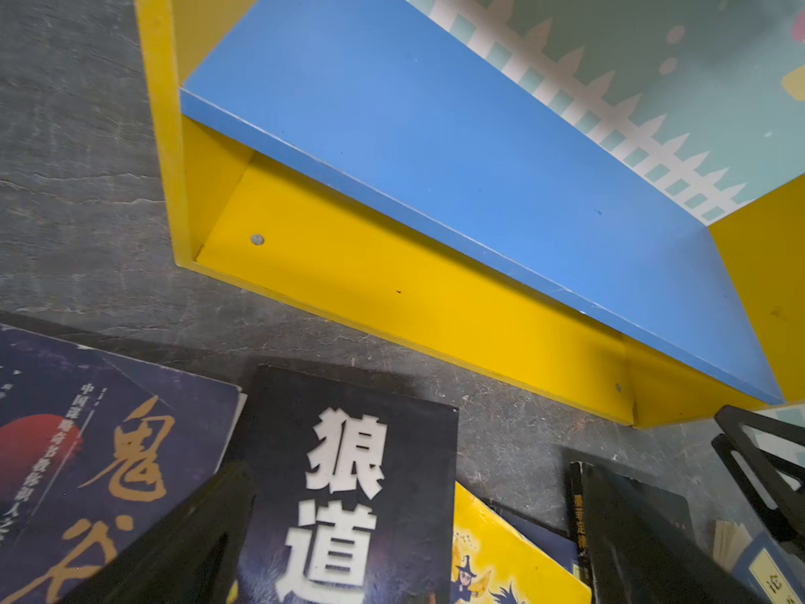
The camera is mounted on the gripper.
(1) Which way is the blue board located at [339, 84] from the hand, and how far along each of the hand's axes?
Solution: left by 1.5 inches / up by 3.9 inches / forward by 5.9 inches
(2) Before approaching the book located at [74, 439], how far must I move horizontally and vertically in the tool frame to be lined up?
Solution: left by 6.6 inches / down by 1.9 inches
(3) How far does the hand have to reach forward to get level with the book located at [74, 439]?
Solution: about 2.3 inches
